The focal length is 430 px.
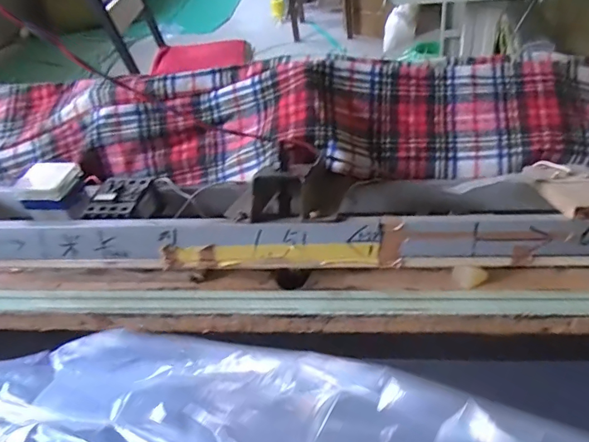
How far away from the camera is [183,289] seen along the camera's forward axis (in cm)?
55.0

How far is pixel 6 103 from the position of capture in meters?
0.777

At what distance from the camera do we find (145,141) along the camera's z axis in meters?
0.673

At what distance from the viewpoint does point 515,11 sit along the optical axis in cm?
159.8

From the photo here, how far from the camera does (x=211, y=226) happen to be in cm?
46.4

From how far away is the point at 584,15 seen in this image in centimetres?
197.1

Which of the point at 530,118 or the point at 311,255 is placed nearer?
the point at 311,255

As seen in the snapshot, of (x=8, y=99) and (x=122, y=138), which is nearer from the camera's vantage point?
(x=122, y=138)

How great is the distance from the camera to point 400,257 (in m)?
0.430

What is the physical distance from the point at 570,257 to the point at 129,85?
635 mm

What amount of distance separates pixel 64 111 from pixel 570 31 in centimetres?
217.5

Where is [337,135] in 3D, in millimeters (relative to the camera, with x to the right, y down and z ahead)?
(60, -116, 582)

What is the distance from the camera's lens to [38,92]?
76.9 centimetres

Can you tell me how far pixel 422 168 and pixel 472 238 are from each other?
0.685 feet

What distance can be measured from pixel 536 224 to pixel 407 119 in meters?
0.273

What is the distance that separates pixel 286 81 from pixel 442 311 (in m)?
0.381

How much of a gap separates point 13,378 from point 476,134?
2.082ft

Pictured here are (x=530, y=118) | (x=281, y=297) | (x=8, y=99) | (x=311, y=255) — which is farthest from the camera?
(x=8, y=99)

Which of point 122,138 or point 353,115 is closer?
point 353,115

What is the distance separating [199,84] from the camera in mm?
670

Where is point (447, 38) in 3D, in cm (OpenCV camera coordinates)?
(92.2, -109.4, 250.0)

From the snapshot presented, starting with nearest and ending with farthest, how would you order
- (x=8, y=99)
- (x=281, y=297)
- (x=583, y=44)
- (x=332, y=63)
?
(x=281, y=297)
(x=332, y=63)
(x=8, y=99)
(x=583, y=44)

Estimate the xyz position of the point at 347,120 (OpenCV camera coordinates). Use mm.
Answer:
(78, -142, 605)
